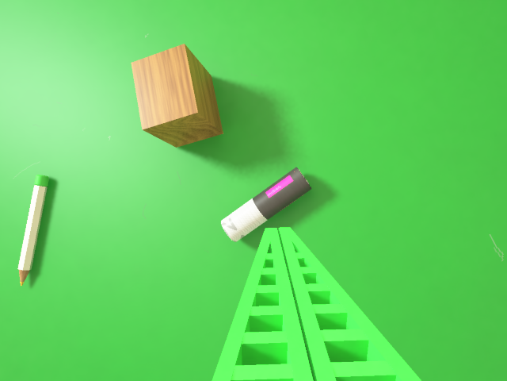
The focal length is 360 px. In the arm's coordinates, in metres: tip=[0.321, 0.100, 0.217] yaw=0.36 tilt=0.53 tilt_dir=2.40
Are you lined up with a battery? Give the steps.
Battery: pixel (265, 205)
Where the gripper would land: (311, 237)
Error right in the picture ≈ -0.028 m
Error up in the picture ≈ 0.022 m
Picture right, in the arm's axes = (cos(yaw), sin(yaw)) = (cos(0.36), sin(0.36)) = (0.936, 0.352)
Picture up, in the arm's axes = (-sin(yaw), cos(yaw)) = (-0.352, 0.936)
Move = error right × picture right + error up × picture up = -0.028 × (0.936, 0.352) + 0.022 × (-0.352, 0.936) = (-0.034, 0.011) m
New position = tip + move = (0.321, 0.100) + (-0.034, 0.011) = (0.287, 0.111) m
Distance to move = √((-0.034)² + 0.011²) = 0.036 m
Lined up (within 0.02 m)? 0.036 ≥ 0.02, so no
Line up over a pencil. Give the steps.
Pencil: pixel (32, 226)
Where the gripper would land: (311, 237)
Error right in the picture ≈ -0.225 m
Error up in the picture ≈ 0.014 m
Picture right, in the arm's axes = (cos(yaw), sin(yaw)) = (cos(0.36), sin(0.36)) = (0.936, 0.352)
Picture up, in the arm's axes = (-sin(yaw), cos(yaw)) = (-0.352, 0.936)
Move = error right × picture right + error up × picture up = -0.225 × (0.936, 0.352) + 0.014 × (-0.352, 0.936) = (-0.216, -0.066) m
New position = tip + move = (0.321, 0.100) + (-0.216, -0.066) = (0.105, 0.034) m
Distance to move = √((-0.216)² + (-0.066)²) = 0.226 m
Lined up already (within 0.02 m)? 0.226 ≥ 0.02, so no
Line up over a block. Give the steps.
Block: pixel (176, 97)
Where the gripper would land: (311, 237)
Error right in the picture ≈ -0.078 m
Error up in the picture ≈ 0.091 m
Picture right, in the arm's axes = (cos(yaw), sin(yaw)) = (cos(0.36), sin(0.36)) = (0.936, 0.352)
Picture up, in the arm's axes = (-sin(yaw), cos(yaw)) = (-0.352, 0.936)
Move = error right × picture right + error up × picture up = -0.078 × (0.936, 0.352) + 0.091 × (-0.352, 0.936) = (-0.105, 0.058) m
New position = tip + move = (0.321, 0.100) + (-0.105, 0.058) = (0.216, 0.158) m
Distance to move = √((-0.105)² + 0.058²) = 0.120 m
Lined up already (within 0.02 m)? 0.120 ≥ 0.02, so no
